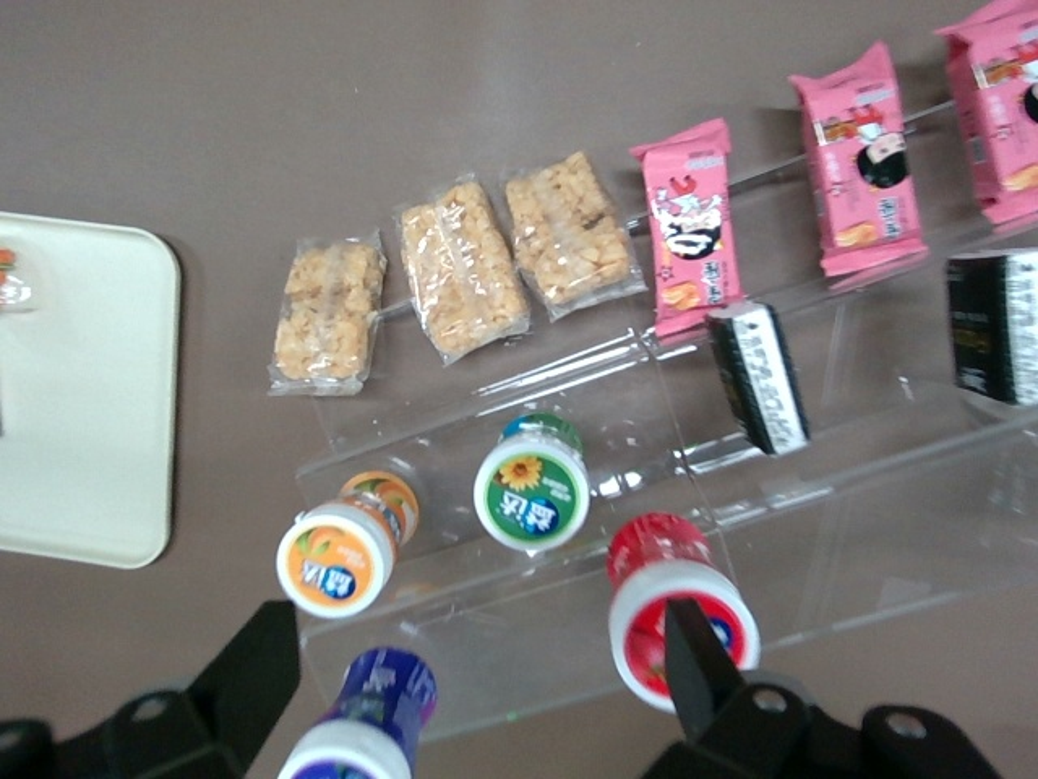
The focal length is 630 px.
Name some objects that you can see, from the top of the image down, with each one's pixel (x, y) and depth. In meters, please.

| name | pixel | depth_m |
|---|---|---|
| pink snack package | [993, 54] | 0.346 |
| pink snack package | [855, 146] | 0.356 |
| pink snack package | [685, 174] | 0.366 |
| small clear plastic package | [571, 247] | 0.395 |
| small clear plastic package | [466, 286] | 0.409 |
| small clear plastic package | [18, 292] | 0.476 |
| small clear plastic package | [328, 320] | 0.413 |
| white tray | [88, 375] | 0.482 |
| orange gum bottle | [338, 557] | 0.304 |

